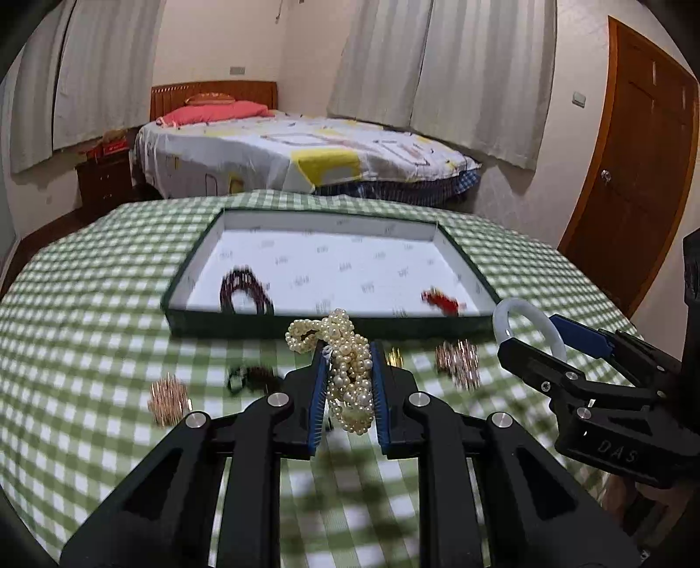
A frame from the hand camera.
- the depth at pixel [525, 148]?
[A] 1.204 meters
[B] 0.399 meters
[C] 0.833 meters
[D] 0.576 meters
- A
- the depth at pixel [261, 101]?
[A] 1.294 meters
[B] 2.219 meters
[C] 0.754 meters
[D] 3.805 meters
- B
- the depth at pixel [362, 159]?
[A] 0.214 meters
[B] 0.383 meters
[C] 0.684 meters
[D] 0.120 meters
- C
